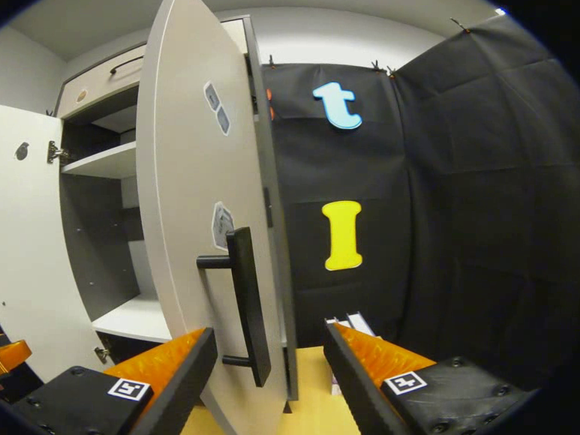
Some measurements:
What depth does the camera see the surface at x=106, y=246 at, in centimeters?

About 52.3 centimeters.

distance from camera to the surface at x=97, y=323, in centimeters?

About 39.2 centimeters.

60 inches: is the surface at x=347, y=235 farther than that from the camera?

No.

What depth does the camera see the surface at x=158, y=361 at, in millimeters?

About 86 millimeters.

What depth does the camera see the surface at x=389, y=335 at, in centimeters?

About 106.9 centimeters.

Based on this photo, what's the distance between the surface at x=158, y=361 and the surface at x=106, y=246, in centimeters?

About 62.5 centimeters.

